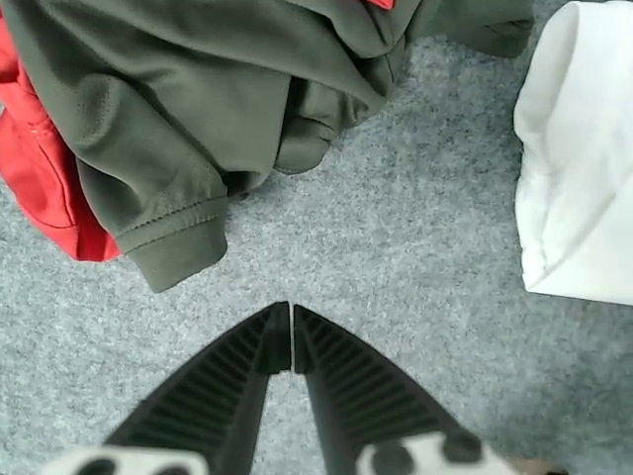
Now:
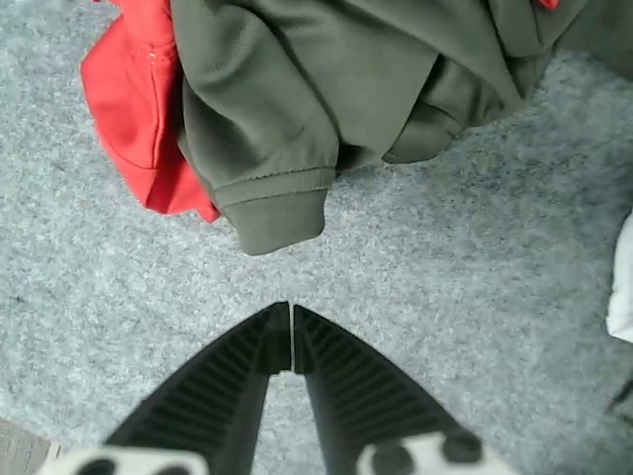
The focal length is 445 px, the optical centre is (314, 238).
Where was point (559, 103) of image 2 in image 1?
[431, 86]
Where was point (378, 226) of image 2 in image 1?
[296, 232]
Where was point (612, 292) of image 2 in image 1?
[522, 249]
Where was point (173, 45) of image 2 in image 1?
[49, 119]
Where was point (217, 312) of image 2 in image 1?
[172, 340]
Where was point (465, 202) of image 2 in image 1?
[368, 194]
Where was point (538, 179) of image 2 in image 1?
[429, 160]
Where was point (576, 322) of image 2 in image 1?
[494, 283]
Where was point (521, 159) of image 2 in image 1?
[410, 145]
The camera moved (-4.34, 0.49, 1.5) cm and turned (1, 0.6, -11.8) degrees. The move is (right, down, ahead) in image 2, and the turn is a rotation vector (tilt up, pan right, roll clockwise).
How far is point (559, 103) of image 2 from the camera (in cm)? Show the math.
Match in image 1: (431, 86)
Lens distortion: small
Corrected for the turn = (431, 86) rotated by (-1, -0.6, 11.8) degrees = (453, 121)
Disparity in x = 453 - 559 = -106 px
Pixels from centre = 453 - 314 = 139 px
Depth = (focal length * move right - pixels from centre * move ahead) / disparity = (445 * (-4.34) - 139 * 1.5) / (-106) = (-1931.3 - 208.5) / (-106) = -2139.8 / (-106) = 20.2 cm
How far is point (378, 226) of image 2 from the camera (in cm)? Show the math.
Match in image 1: (296, 232)
Lens distortion: small
Corrected for the turn = (296, 232) rotated by (-1, -0.6, 11.8) degrees = (292, 236)
Disparity in x = 292 - 378 = -86 px
Pixels from centre = 292 - 314 = -22 px
Depth = (focal length * move right - pixels from centre * move ahead) / disparity = (445 * (-4.34) - (-22) * 1.5) / (-86) = (-1931.3 - (-33)) / (-86) = -1898.3 / (-86) = 22.1 cm
